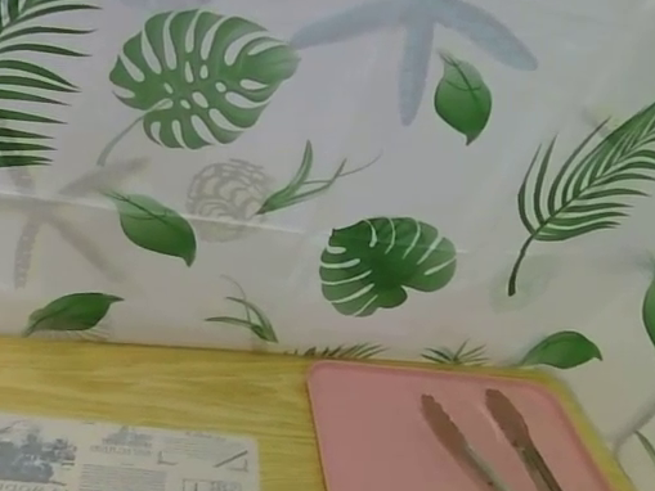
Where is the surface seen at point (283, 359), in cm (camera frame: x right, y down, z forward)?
(-5.3, 14.8, 78.1)

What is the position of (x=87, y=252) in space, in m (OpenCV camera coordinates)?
(-0.234, 0.007, 0.626)

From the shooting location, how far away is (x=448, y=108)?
23.46 inches

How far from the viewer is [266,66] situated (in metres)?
0.541

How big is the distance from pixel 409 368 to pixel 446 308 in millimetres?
105

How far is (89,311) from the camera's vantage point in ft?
2.189

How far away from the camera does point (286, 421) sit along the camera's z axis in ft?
2.281

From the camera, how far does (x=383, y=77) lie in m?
0.568

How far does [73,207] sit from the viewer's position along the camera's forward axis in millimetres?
593

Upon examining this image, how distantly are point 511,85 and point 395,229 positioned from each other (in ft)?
0.586

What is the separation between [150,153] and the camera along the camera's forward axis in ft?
1.868

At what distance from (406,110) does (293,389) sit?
0.355 meters

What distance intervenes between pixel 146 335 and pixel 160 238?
0.147 metres

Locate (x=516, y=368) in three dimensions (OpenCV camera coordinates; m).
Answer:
(0.236, 0.173, 0.893)

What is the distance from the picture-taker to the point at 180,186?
0.598m

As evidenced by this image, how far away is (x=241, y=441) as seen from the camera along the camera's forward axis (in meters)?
0.657
